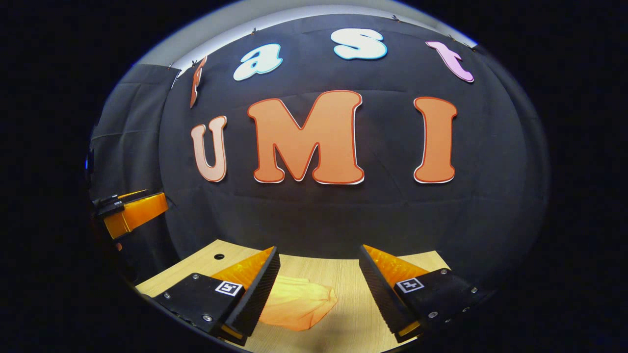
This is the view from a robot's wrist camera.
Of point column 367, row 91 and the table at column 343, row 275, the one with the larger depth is the table at column 343, row 275.
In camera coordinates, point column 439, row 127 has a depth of 13.2in.
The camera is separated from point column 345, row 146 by 16.2in.
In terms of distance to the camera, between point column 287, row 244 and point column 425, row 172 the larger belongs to point column 287, row 244.
